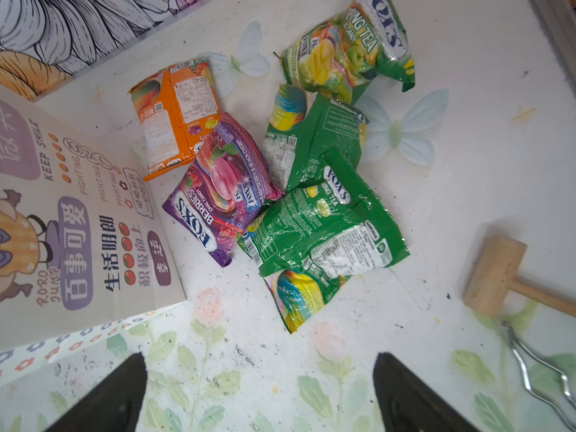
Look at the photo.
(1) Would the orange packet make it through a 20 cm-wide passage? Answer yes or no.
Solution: Yes
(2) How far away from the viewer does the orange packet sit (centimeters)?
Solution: 33.2
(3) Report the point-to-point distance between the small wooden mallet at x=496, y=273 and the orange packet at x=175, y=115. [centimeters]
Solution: 40.2
